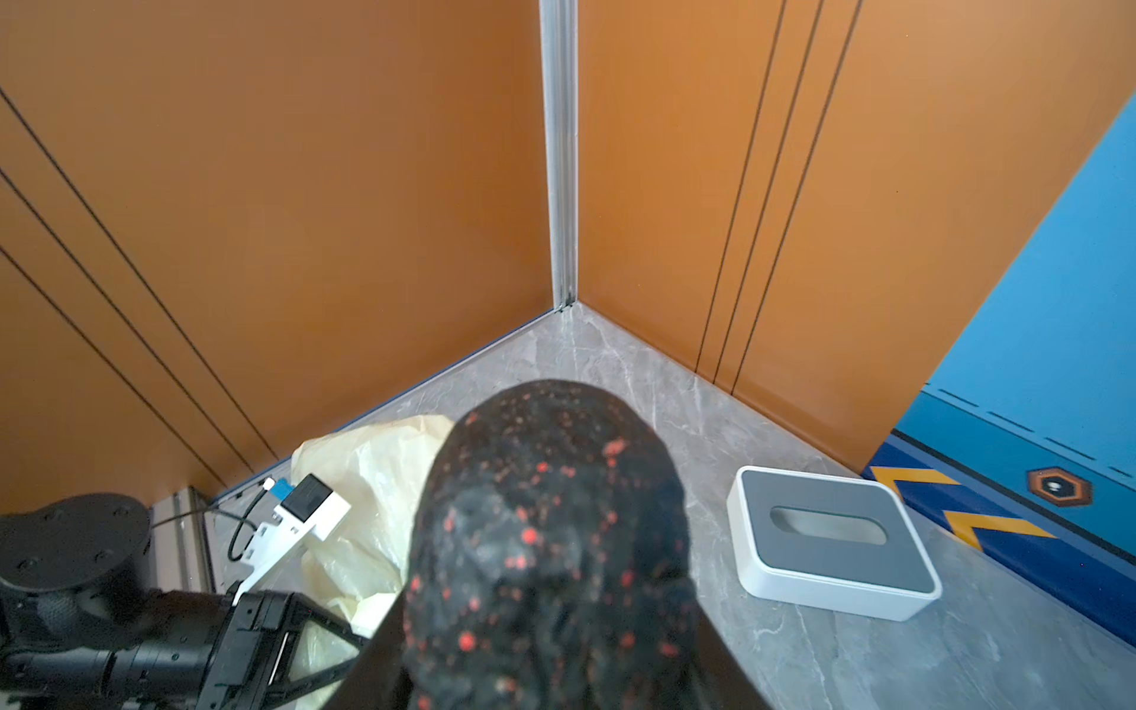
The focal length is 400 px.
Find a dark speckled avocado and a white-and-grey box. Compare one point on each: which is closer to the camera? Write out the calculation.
Dark speckled avocado: at (546, 522), depth: about 5.8 cm
White-and-grey box: at (829, 541), depth: about 43.3 cm
Depths: 5.8 < 43.3
Closer: dark speckled avocado
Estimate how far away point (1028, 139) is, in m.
0.340
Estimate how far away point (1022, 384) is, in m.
0.409
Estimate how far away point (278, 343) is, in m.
0.578
